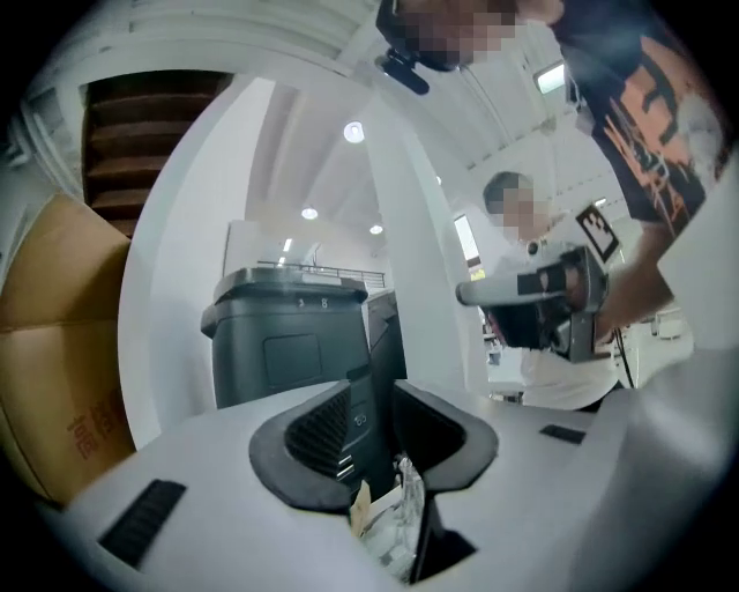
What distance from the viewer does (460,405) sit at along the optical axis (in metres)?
0.065

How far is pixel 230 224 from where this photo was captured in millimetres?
720

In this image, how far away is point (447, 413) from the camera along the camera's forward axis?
0.060 metres

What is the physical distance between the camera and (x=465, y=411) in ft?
0.197

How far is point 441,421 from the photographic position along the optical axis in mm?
59

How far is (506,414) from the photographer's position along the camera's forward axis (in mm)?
51
